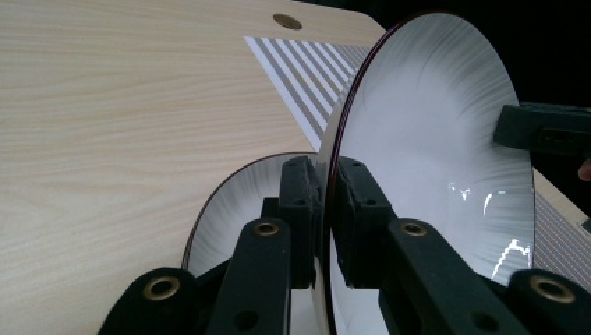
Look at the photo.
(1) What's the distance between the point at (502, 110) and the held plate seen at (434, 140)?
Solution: It's about 4.4 centimeters.
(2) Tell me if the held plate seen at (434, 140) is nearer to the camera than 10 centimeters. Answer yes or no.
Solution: No
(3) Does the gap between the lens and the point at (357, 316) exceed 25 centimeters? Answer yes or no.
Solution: No
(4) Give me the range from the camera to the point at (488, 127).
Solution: The camera is 18.0 centimeters from the point at (488, 127).
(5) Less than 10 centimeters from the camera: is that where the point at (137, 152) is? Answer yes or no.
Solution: No
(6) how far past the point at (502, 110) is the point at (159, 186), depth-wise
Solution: 4.3 centimeters farther.
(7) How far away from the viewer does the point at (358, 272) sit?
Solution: About 7.8 centimeters.
